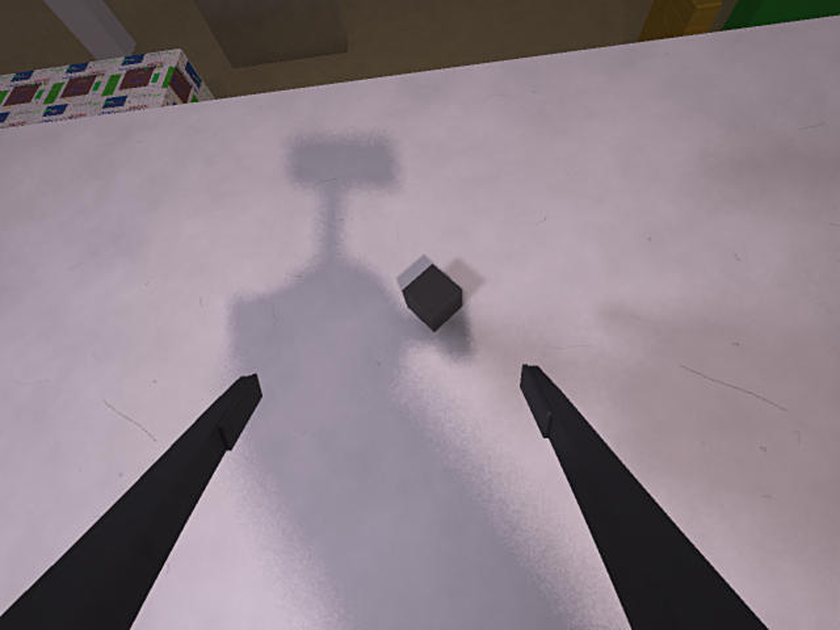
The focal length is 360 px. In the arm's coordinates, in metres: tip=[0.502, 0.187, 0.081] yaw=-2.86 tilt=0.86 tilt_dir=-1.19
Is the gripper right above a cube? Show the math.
Cube: pixel (433, 297)
Going straight down, the gripper lands at: (419, 413)
Error right in the picture ≈ 0.015 m
Error up in the picture ≈ 0.070 m
Picture right, in the arm's axes = (cos(yaw), sin(yaw)) = (cos(-2.86), sin(-2.86)) = (-0.961, -0.278)
Picture up, in the arm's axes = (-sin(yaw), cos(yaw)) = (0.278, -0.961)
Move = error right · picture right + error up · picture up = 0.015 · (-0.961, -0.278) + 0.070 · (0.278, -0.961) = (0.005, -0.071) m
New position = tip + move = (0.502, 0.187) + (0.005, -0.071) = (0.507, 0.116) m
Length of the move = √(0.005² + (-0.071)²) = 0.071 m
Lined up (within 0.02 m)? 0.071 ≥ 0.02, so no
